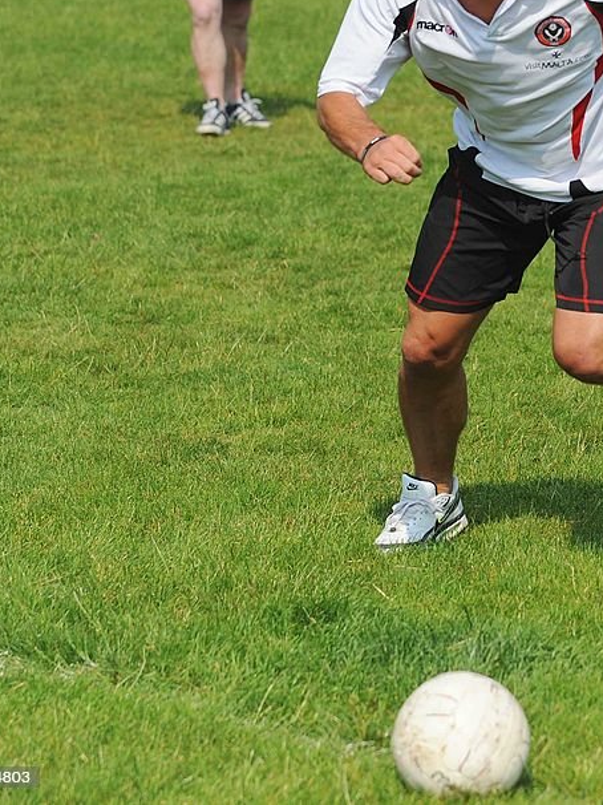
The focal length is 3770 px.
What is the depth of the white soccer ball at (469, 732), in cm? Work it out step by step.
Edges: (390, 733), (531, 732)
Physical size ≈ 31.9 cm
Size in pixels = √((531 - 390)² + (733 - 732)²) = 141 px
Depth = focal length · physical size / size in pixels = 3770 · 31.9 / 141 = 852.9 cm
